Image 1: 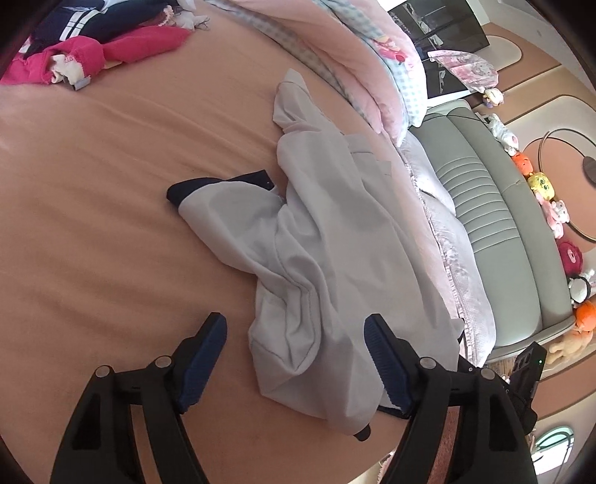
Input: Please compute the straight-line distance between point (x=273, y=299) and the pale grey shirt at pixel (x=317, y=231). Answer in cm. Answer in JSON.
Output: {"answer_cm": 5.7}
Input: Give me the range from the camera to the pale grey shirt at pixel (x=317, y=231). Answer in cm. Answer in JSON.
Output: {"answer_cm": 16.1}
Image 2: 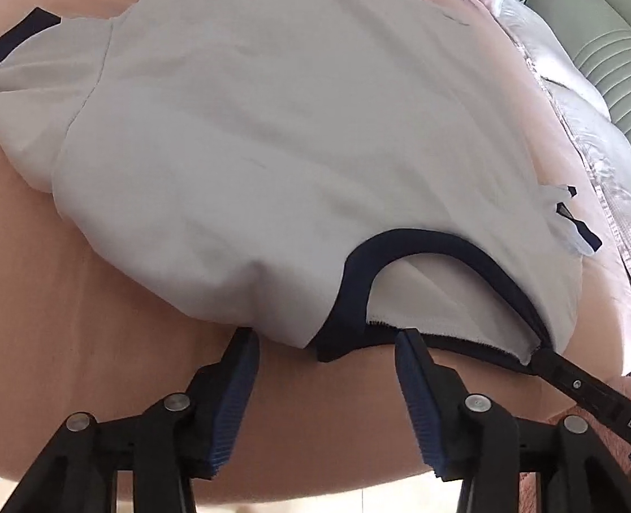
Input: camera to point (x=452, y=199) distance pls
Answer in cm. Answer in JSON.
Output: {"answer_cm": 21.8}
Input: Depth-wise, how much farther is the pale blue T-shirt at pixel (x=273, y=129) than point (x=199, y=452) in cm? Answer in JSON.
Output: {"answer_cm": 10.4}
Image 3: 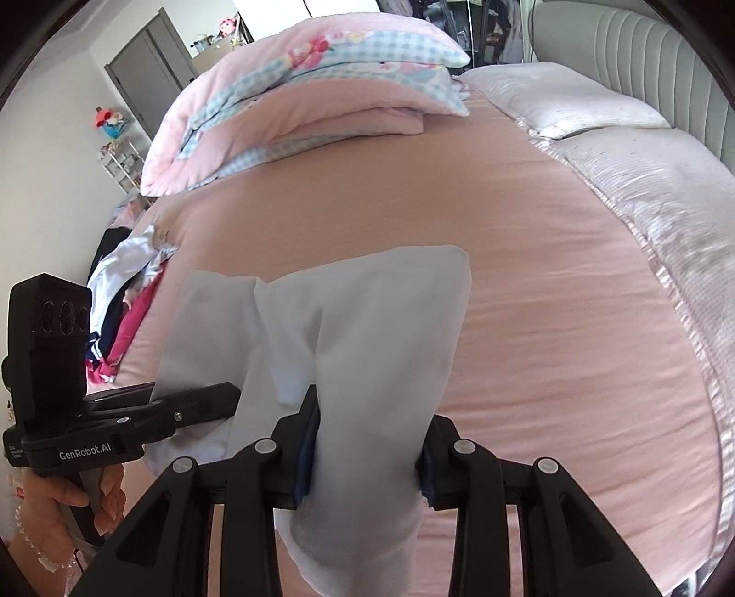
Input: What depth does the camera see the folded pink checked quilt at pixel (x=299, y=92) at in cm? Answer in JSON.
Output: {"answer_cm": 43.9}
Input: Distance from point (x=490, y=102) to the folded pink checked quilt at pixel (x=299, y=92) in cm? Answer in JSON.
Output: {"answer_cm": 48.8}
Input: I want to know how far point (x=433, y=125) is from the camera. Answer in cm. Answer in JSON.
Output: {"answer_cm": 50.2}
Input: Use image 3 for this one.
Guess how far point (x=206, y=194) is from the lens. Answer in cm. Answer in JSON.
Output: {"answer_cm": 72.3}
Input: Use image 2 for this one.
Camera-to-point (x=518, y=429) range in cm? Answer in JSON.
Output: {"answer_cm": 6.6}
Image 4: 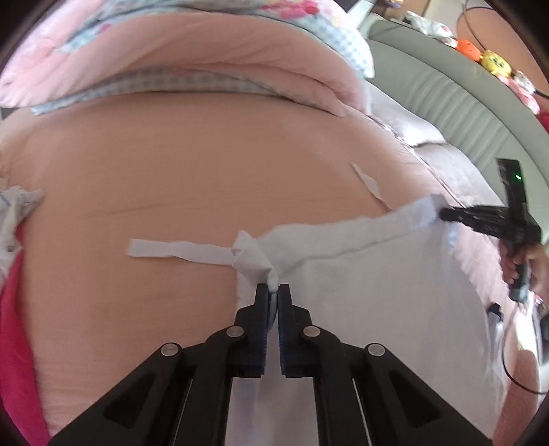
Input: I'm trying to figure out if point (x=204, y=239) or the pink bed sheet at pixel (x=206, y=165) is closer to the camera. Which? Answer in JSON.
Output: {"answer": "point (x=204, y=239)"}
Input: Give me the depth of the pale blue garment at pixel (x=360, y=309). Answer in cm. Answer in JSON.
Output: {"answer_cm": 14.4}
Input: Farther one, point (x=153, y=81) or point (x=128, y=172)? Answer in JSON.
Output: {"answer": "point (x=153, y=81)"}
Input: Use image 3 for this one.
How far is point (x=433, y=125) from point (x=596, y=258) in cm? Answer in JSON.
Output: {"answer_cm": 46.2}
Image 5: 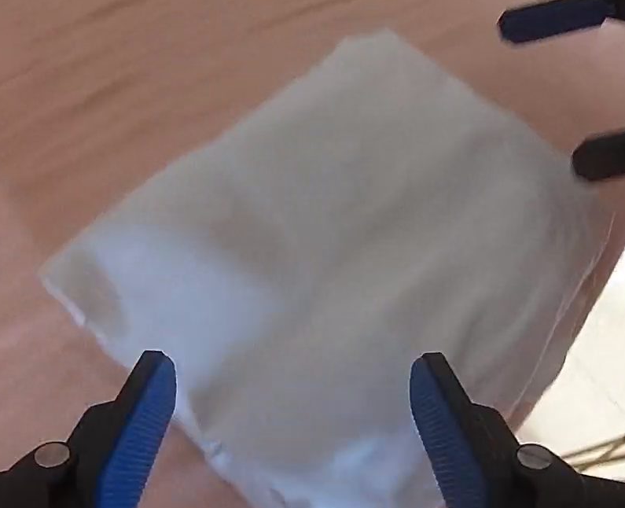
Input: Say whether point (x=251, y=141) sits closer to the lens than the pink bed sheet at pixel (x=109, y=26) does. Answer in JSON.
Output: {"answer": true}
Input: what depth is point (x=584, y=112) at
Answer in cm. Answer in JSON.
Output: {"answer_cm": 27.4}
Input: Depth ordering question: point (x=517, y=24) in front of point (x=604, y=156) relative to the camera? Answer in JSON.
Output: {"answer": false}
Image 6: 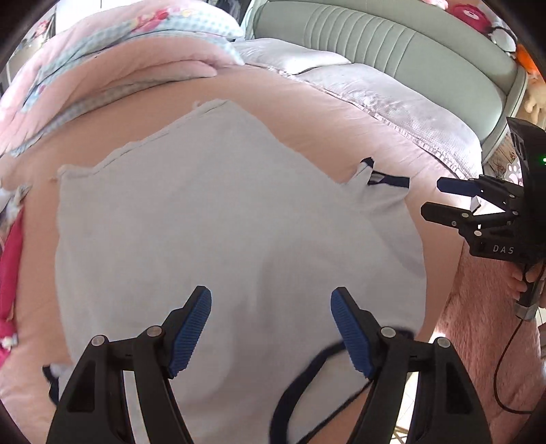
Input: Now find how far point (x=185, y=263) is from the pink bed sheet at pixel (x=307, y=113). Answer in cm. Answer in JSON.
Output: {"answer_cm": 33.8}
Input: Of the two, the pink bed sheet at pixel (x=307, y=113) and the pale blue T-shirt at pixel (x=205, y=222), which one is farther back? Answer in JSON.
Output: {"answer": "pink bed sheet"}
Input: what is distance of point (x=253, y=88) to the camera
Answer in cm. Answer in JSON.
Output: {"answer_cm": 37.7}
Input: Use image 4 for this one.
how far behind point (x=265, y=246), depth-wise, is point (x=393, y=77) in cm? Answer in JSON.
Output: {"answer_cm": 54.4}
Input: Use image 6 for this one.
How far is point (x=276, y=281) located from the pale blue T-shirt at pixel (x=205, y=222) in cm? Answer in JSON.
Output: {"answer_cm": 8.3}
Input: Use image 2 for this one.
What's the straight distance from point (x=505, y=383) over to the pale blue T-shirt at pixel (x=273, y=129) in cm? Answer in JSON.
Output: {"answer_cm": 22.2}
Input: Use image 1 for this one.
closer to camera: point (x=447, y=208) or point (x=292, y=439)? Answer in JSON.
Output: {"answer": "point (x=292, y=439)"}
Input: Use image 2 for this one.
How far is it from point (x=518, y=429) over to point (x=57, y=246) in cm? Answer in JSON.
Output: {"answer_cm": 17.2}
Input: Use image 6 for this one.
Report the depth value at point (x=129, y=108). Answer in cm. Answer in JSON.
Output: {"answer_cm": 30.1}
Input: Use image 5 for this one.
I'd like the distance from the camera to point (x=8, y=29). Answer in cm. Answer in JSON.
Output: {"answer_cm": 23.5}
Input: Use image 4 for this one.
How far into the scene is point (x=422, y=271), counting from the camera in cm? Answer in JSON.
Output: {"answer_cm": 18.1}
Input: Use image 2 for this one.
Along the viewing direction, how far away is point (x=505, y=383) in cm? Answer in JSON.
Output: {"answer_cm": 20.7}
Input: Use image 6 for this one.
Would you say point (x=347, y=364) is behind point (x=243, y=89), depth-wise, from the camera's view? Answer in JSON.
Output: {"answer": false}
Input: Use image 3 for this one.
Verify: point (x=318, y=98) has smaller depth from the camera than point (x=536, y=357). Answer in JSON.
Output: {"answer": false}
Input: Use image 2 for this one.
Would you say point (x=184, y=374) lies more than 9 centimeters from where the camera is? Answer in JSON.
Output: {"answer": true}
